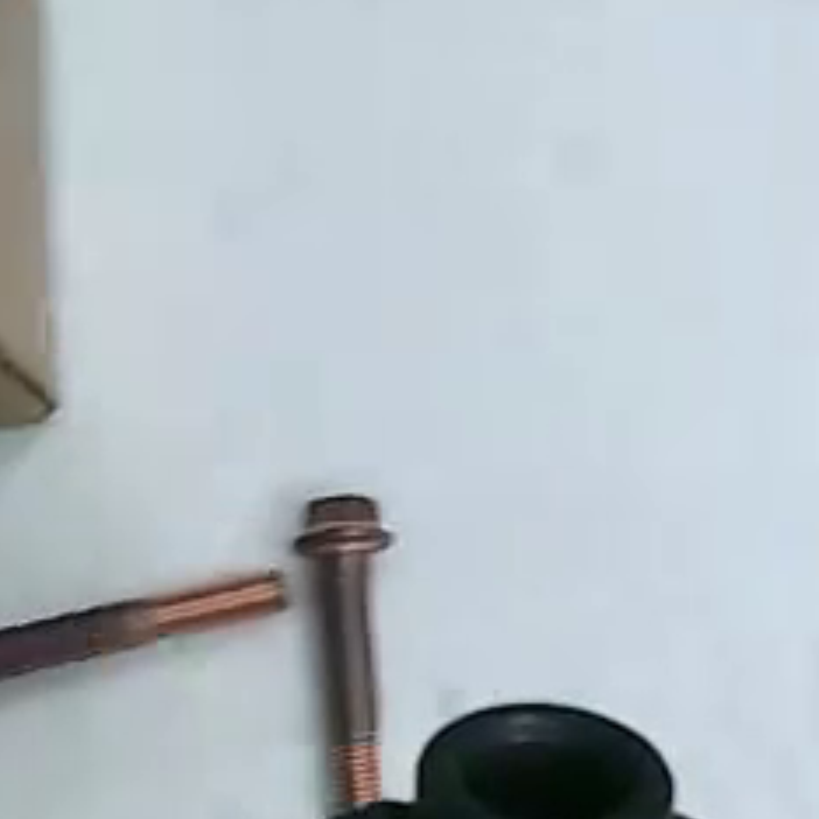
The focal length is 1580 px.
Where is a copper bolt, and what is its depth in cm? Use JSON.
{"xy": [344, 530], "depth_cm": 29.5}
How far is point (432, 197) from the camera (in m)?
0.314
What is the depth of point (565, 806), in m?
0.133
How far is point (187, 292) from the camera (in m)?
0.313
